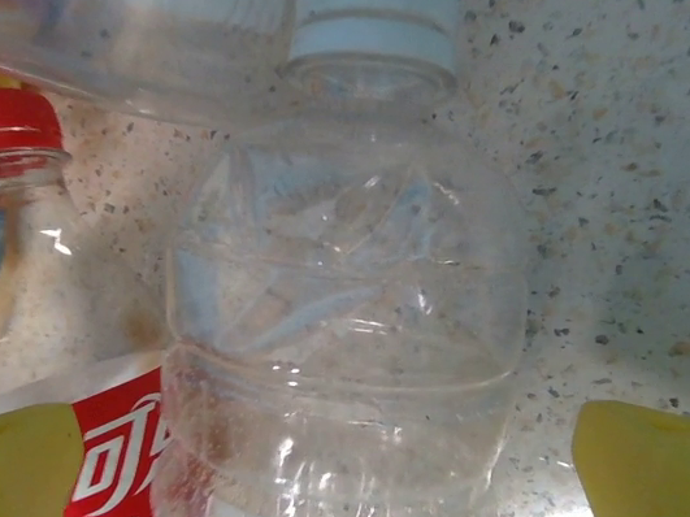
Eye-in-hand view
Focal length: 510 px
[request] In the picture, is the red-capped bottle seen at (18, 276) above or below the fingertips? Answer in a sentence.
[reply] The red-capped bottle seen at (18, 276) appears above the fingertips in the picture.
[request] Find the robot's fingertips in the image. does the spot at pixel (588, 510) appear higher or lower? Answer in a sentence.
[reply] In the image, the spot at pixel (588, 510) appears lower than the robot's fingertips.
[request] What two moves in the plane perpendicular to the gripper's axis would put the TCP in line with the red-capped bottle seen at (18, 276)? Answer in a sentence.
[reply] Go 114 millimetres to the left and 24 millimetres down.
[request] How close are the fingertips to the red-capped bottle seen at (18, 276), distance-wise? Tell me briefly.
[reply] 151 millimetres away.
